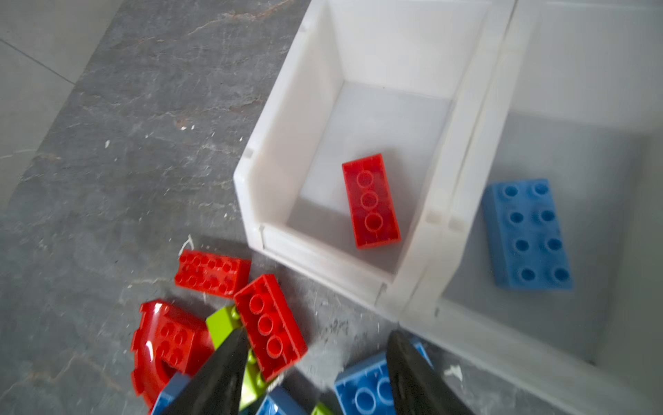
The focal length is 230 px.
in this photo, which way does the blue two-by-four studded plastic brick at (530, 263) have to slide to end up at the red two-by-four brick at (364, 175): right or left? left
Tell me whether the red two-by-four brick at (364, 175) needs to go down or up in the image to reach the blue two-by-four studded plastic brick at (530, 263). down
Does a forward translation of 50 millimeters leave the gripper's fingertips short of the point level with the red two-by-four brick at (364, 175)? yes
